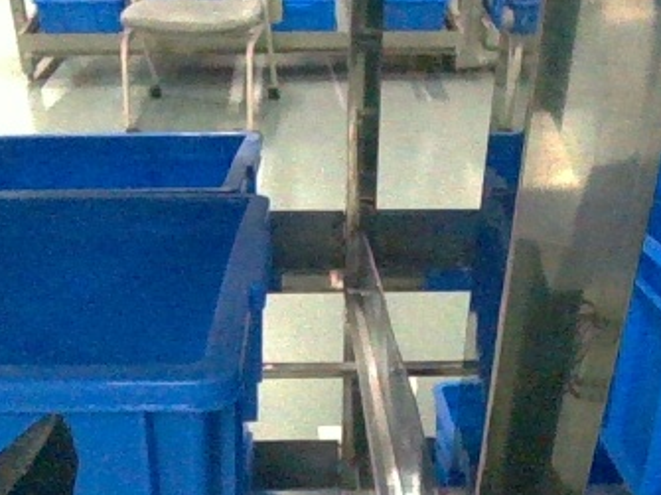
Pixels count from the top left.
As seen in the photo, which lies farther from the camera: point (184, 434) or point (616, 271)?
Point (184, 434).
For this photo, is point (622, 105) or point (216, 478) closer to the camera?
Point (622, 105).
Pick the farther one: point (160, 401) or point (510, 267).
Point (160, 401).
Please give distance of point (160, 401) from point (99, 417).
Approx. 34 millimeters.
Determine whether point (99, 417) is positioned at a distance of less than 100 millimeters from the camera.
Nope.
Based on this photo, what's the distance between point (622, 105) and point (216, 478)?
Approx. 264 millimeters.
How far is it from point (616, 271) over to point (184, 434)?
Approx. 210 millimeters.
